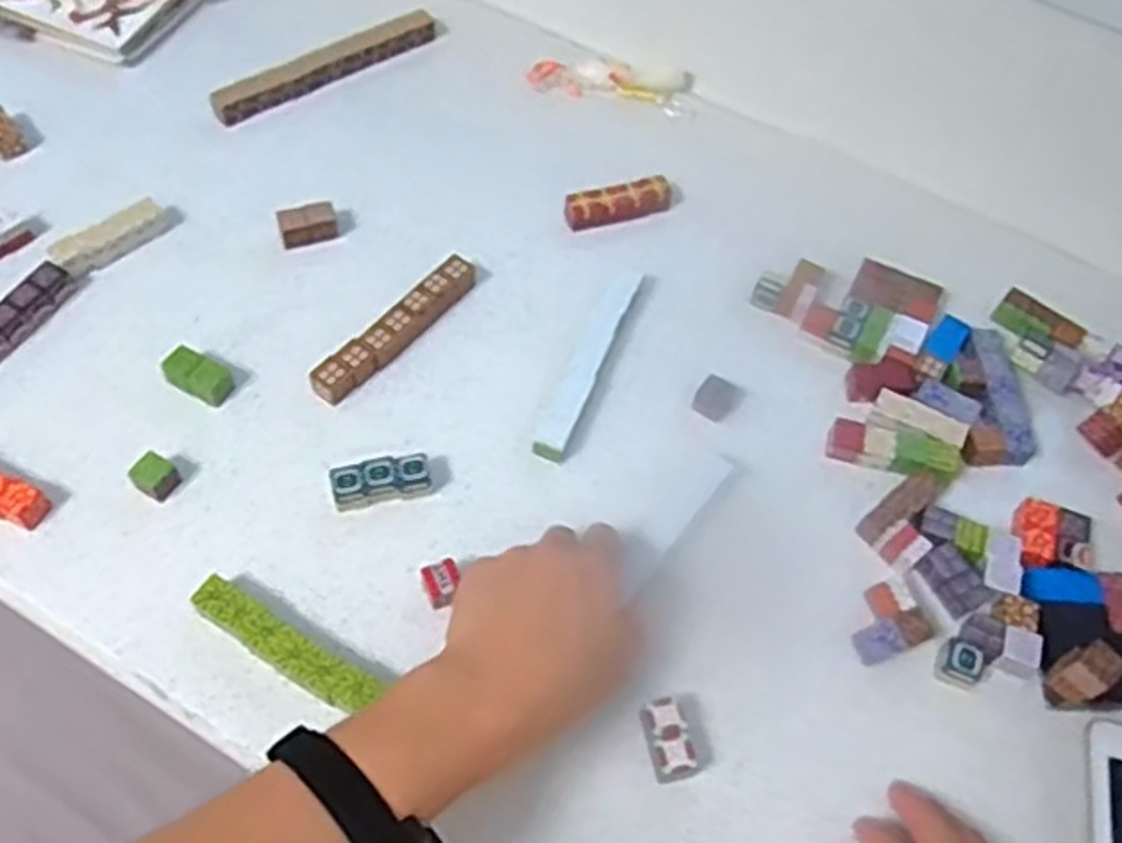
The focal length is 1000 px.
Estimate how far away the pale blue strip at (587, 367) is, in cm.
68.6
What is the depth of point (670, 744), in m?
0.540
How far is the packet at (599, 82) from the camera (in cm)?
84.1
